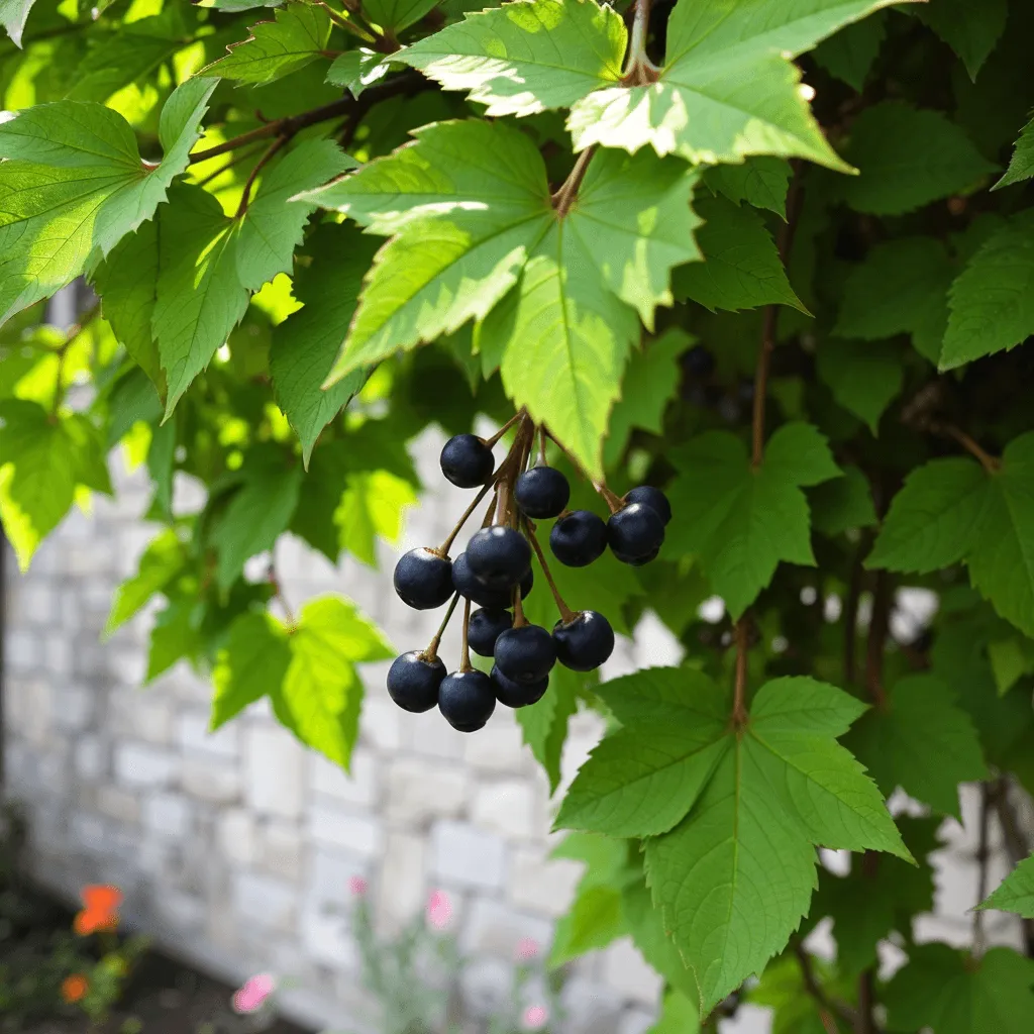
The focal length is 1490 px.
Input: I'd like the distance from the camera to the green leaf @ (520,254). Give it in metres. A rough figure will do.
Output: Approximately 0.29m.
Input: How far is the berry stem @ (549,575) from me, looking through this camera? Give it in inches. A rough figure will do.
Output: Roughly 13in from the viewpoint.
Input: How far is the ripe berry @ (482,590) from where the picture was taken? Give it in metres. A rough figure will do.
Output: I'd say 0.32m.
